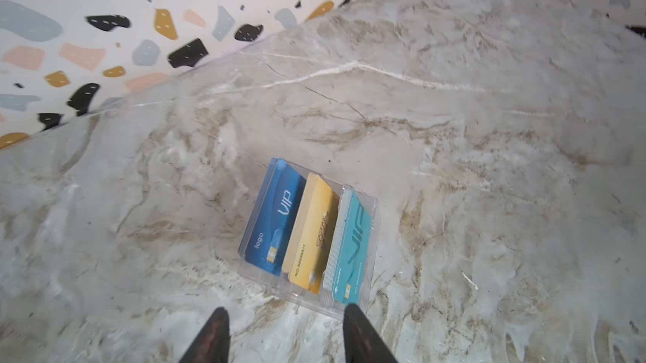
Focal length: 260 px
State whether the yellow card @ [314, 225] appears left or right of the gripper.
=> Right.
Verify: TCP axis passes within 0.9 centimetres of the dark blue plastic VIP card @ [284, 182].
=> No.
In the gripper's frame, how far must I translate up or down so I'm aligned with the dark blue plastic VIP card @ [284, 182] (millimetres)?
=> 21 millimetres down.
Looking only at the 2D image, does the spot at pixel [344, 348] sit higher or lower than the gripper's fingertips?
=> Lower.
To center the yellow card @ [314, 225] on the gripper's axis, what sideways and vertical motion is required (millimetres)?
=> 27 millimetres right, 49 millimetres down.
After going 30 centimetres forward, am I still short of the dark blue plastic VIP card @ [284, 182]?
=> No.
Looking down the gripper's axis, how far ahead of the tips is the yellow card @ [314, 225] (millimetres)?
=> 121 millimetres.
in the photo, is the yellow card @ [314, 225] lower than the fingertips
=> No.
